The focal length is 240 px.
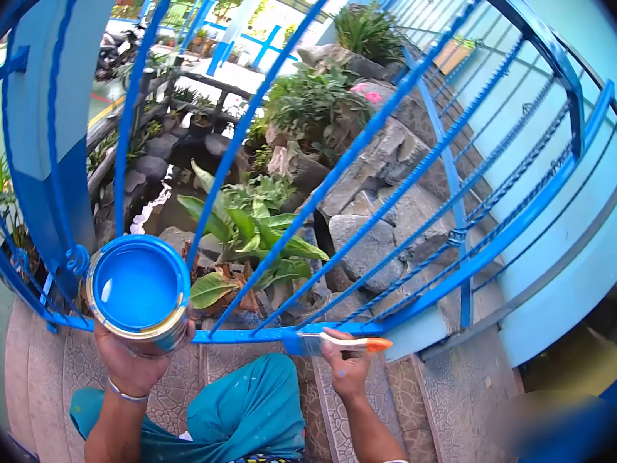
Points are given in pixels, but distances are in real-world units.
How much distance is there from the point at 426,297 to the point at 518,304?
33.1 cm

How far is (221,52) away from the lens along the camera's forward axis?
24.760 feet

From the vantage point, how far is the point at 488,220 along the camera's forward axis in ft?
4.078

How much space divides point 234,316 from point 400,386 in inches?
26.52

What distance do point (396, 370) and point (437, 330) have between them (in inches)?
8.69

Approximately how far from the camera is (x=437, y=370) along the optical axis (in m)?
0.710

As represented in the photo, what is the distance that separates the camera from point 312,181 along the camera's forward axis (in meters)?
1.290

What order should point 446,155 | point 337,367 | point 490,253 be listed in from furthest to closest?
point 446,155 > point 490,253 > point 337,367

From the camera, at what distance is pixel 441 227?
742 millimetres

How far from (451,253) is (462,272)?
9.56 inches

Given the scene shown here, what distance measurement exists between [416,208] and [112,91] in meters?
5.755

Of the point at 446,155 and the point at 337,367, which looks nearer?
the point at 337,367

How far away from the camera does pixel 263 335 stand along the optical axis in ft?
2.092

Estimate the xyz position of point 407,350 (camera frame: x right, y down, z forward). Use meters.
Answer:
(0.366, 0.442, 0.742)

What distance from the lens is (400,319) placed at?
30.83 inches

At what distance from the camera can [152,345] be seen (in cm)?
20.8

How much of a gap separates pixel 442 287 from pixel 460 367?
20.82 inches

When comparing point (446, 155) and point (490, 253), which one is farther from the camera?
point (446, 155)

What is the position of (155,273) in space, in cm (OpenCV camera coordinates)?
(-14.7, 4.2, 19.1)

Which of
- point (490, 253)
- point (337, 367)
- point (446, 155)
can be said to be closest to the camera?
point (337, 367)

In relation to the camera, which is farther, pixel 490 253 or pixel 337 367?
pixel 490 253

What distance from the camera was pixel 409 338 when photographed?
0.748 metres

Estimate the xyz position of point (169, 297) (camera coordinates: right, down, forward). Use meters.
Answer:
(-0.130, 0.064, 0.190)
